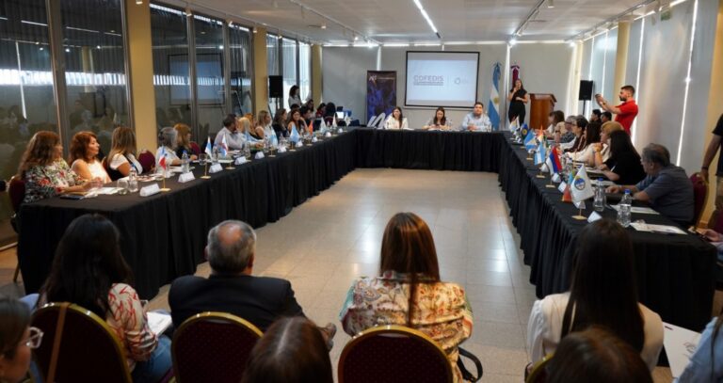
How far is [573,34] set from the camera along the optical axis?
1256 centimetres

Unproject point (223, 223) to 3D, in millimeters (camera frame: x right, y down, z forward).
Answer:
(-515, 119, 2031)

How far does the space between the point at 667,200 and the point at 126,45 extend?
21.3 feet

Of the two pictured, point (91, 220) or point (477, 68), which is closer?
point (91, 220)

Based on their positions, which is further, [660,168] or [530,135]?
[530,135]

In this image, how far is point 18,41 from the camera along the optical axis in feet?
17.6

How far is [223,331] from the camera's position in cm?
165

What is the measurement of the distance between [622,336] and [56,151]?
3.81 m

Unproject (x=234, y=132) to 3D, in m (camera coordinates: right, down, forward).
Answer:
(-1.61, -0.76, 6.94)

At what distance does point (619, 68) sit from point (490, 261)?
22.4 ft

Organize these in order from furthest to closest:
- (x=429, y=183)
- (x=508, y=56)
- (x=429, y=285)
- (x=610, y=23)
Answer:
(x=508, y=56) > (x=610, y=23) > (x=429, y=183) > (x=429, y=285)

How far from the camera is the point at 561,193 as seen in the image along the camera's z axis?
416 centimetres

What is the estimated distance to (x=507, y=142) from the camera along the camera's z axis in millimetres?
8289

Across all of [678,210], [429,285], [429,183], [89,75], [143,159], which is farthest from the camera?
[429,183]

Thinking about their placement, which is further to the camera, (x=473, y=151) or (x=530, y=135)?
(x=473, y=151)

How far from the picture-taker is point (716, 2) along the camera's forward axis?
229 inches

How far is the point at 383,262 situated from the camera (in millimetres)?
1839

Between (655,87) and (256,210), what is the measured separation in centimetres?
600

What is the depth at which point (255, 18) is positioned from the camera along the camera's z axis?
9789 mm

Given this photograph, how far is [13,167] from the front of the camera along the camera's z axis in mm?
5406

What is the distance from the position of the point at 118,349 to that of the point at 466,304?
1134mm

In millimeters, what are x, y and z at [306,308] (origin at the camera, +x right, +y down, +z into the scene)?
(-358, 760, 3543)

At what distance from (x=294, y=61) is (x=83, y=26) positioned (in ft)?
25.1
